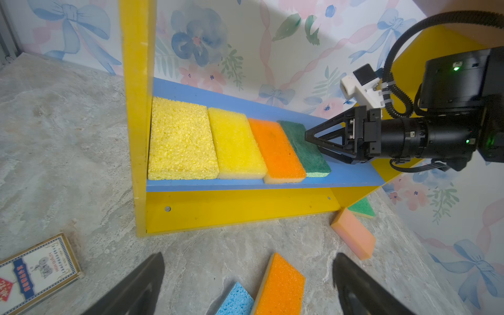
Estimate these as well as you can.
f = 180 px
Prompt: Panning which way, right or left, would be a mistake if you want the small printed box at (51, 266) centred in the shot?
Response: right

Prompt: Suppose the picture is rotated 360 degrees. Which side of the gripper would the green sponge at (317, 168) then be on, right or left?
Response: right

